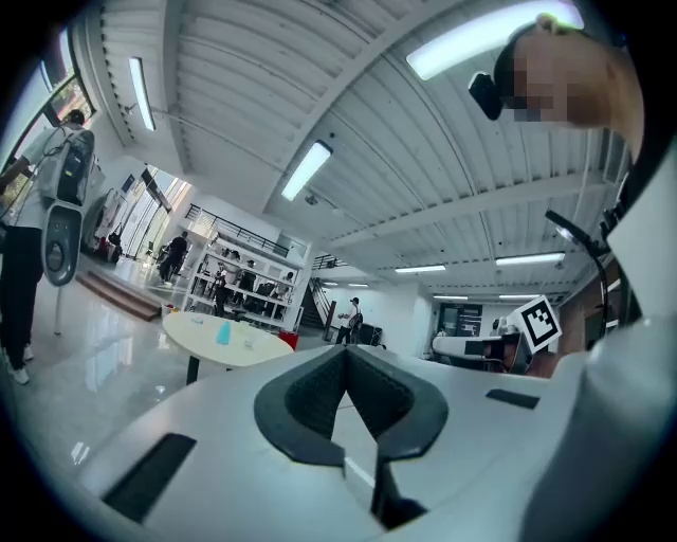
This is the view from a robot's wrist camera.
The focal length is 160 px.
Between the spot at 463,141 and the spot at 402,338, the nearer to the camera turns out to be the spot at 463,141.
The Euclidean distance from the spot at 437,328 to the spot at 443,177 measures 580 cm.
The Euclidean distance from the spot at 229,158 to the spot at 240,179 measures 52 cm.
